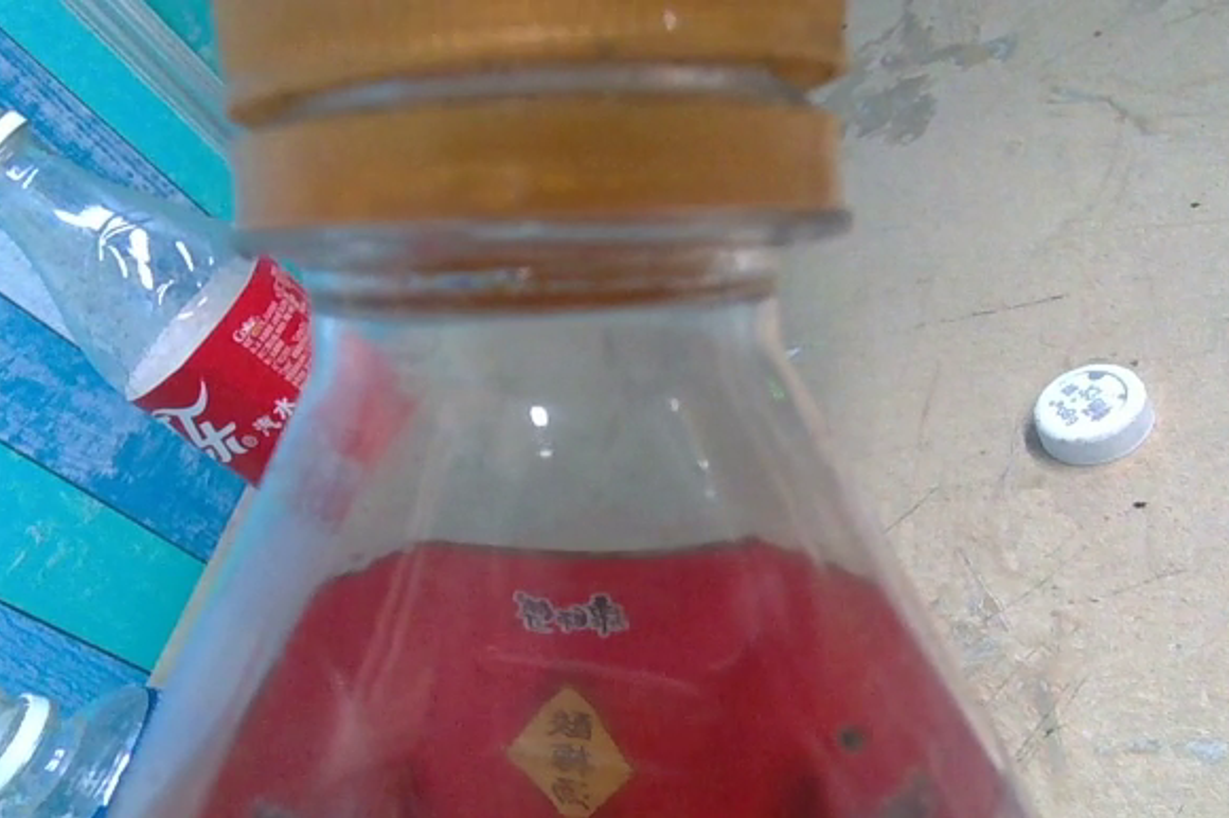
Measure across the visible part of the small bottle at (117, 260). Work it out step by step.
Physical span: about 5.1 cm
Edge pixels: (69, 330), (160, 199)
Span in pixels = sqrt((160 - 69)^2 + (330 - 199)^2) = 160 px
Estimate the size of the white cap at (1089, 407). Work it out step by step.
Physical span: about 3.0 cm
Edge pixels: (1074, 369), (1111, 460)
Span in pixels = sqrt((1111 - 1074)^2 + (460 - 369)^2) = 98 px
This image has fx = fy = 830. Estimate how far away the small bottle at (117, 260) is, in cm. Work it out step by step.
Distance from the camera = focal length * physical span / span in pixels = 830 * 5.1 / 160 = 26.5 cm
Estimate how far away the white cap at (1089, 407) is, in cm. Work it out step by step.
Distance from the camera = focal length * physical span / span in pixels = 830 * 3.0 / 98 = 25.4 cm
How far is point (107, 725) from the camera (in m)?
0.250
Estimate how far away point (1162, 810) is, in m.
0.184
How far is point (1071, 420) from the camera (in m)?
0.241
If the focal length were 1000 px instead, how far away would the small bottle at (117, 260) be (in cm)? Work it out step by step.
Distance from the camera = focal length * physical span / span in pixels = 1000 * 5.1 / 160 = 31.9 cm
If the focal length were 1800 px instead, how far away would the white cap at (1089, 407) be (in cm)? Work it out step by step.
Distance from the camera = focal length * physical span / span in pixels = 1800 * 3.0 / 98 = 55.1 cm
